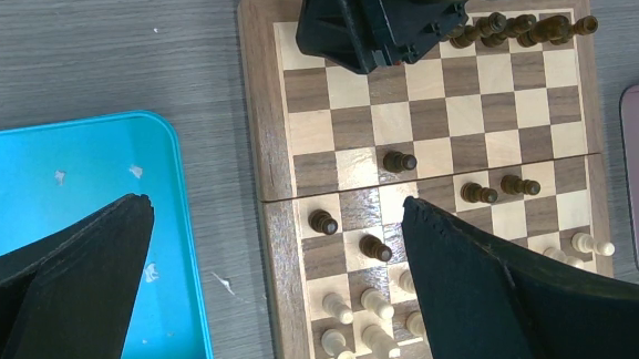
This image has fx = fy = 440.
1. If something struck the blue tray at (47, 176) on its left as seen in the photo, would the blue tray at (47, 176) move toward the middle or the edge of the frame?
the middle
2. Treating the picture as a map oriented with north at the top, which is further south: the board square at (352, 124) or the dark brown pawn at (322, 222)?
the dark brown pawn
